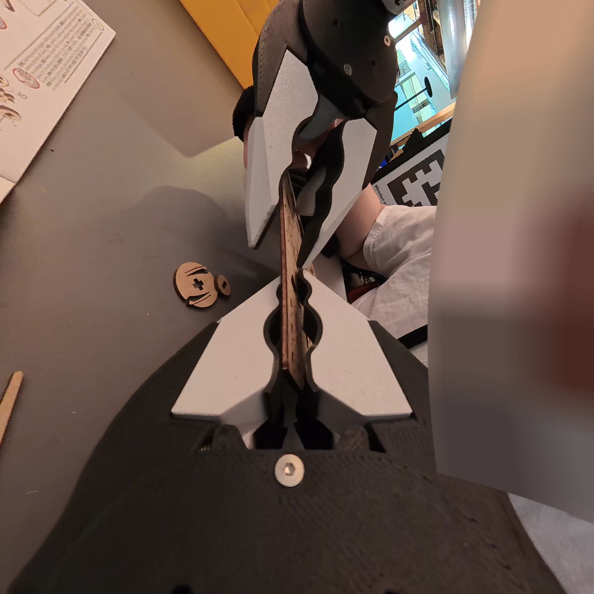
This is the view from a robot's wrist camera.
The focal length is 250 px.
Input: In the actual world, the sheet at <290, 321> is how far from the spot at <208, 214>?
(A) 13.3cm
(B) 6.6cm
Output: (A)
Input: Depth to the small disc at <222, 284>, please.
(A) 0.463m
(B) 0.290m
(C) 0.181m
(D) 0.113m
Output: (C)
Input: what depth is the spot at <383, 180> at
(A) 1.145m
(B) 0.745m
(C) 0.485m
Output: (B)
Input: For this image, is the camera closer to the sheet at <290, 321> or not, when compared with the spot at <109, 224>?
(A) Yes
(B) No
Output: (A)
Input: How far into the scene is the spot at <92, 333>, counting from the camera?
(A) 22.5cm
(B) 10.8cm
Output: (B)
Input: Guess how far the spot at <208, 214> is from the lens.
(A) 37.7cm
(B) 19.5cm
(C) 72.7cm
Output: (B)
